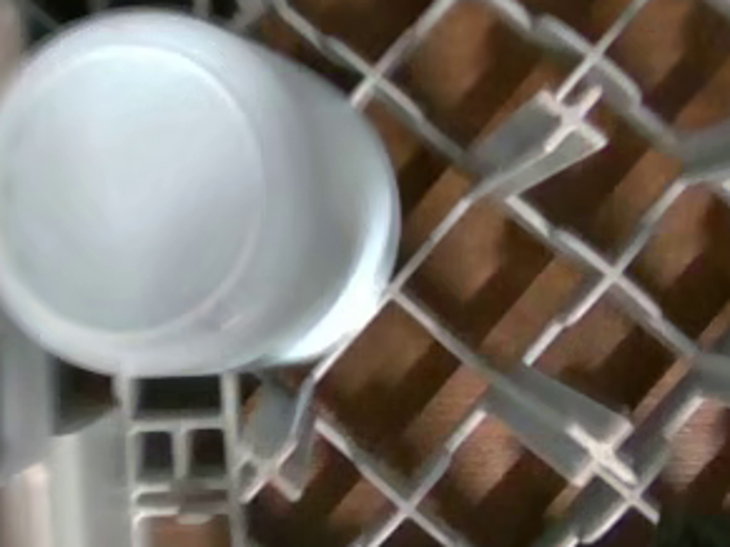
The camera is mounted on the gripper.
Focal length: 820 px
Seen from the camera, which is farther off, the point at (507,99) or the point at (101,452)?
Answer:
the point at (507,99)
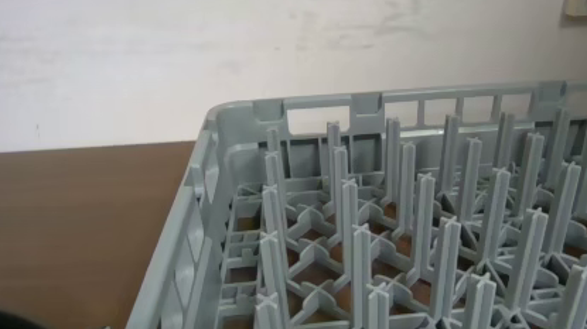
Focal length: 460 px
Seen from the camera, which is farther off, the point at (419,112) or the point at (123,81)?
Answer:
the point at (123,81)
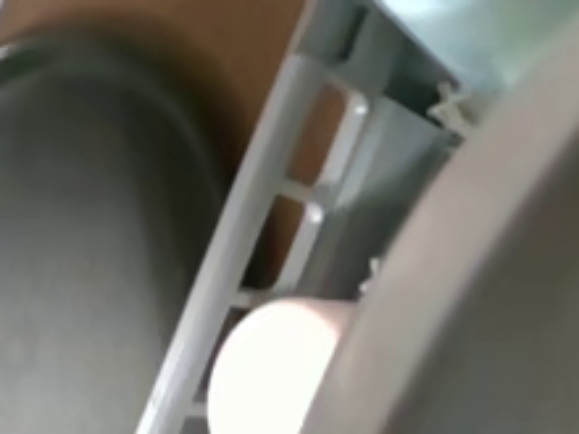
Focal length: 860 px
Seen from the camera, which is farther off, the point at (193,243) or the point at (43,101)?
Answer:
the point at (43,101)
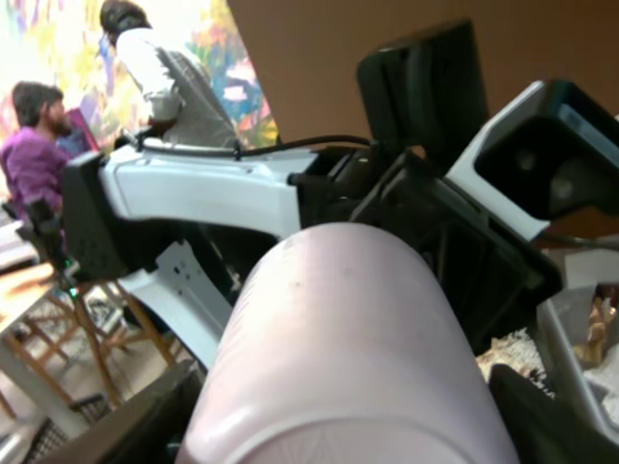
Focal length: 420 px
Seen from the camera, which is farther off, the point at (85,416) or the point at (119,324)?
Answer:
the point at (119,324)
